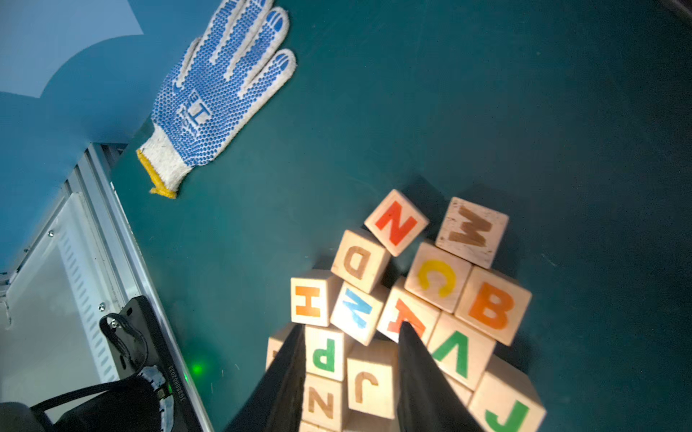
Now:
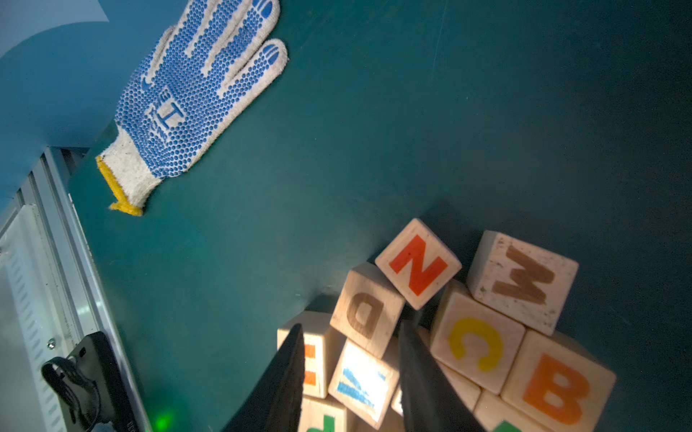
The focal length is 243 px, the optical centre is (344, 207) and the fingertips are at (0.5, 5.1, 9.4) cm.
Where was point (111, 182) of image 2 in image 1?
[150, 170]
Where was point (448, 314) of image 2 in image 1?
[418, 258]
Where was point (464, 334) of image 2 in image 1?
[429, 271]
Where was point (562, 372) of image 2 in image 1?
[495, 293]
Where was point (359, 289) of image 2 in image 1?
[353, 243]
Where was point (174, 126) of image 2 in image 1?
[202, 123]
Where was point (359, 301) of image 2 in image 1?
[352, 252]
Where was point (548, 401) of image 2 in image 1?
[486, 314]
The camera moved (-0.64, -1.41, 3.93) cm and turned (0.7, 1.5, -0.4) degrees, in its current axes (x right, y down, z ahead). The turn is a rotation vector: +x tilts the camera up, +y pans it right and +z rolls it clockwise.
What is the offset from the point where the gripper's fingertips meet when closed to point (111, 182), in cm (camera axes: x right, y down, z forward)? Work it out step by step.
In image 1: (150, 170)
Lens distortion: small
With the camera's turn undone = (150, 170) rotated by (-0.7, -1.5, 0.4) degrees = (140, 171)
Parallax in x = 140 − 111 = 29 px
Pixels from centre = 140 − 344 = -204 px
Depth = (focal length × move right − pixels from centre × move ahead) / parallax = (243 × (-0.64) − (-204) × 3.93) / 29 = (-155.52 − (-801.72)) / 29 = 646.2 / 29 = 22.3 cm
Right of the camera ≈ -21.5 cm
Down from the camera ≈ -2.1 cm
From the fingertips = (right, down, depth) − fingertips = (-21.5, -2.1, 22.3) − (0.5, 5.1, 9.4) = (-22.0, -7.2, 12.9) cm
Between the fingers? no
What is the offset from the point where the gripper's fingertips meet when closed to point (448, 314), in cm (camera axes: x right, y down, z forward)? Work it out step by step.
In image 1: (418, 258)
Lens distortion: small
With the camera's turn undone = (418, 258) rotated by (-0.7, -1.5, 0.4) degrees = (411, 261)
Parallax in y = 261 − 314 = -53 px
Pixels from centre = 261 − 207 = 54 px
Depth = (focal length × move down − pixels from centre × move ahead) / parallax = (243 × (-1.41) − 54 × 3.93) / (-53) = (-342.63 − 212.22) / (-53) = -554.85 / (-53) = 10.5 cm
Right of the camera ≈ 4.5 cm
Down from the camera ≈ 4.3 cm
From the fingertips = (right, down, depth) − fingertips = (4.5, 4.3, 10.5) − (0.5, 5.1, 9.4) = (4.0, -0.8, 1.1) cm
Between the fingers? maybe
